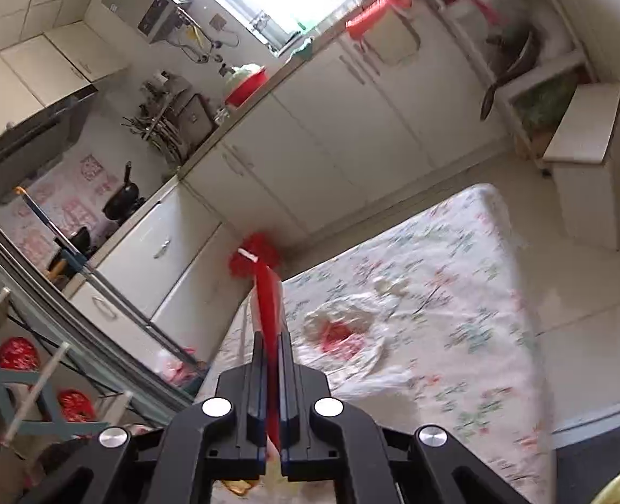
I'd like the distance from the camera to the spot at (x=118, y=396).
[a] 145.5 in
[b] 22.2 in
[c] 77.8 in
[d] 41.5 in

b

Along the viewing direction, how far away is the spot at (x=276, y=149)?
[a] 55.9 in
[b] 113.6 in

a

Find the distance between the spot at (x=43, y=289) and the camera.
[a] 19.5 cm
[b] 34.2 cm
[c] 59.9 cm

c

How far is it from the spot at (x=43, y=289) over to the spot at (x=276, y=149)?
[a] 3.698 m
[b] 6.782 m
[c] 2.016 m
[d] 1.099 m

d

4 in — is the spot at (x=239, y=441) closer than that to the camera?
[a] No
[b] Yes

b

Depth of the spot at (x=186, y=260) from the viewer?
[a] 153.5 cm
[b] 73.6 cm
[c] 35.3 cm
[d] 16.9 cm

a

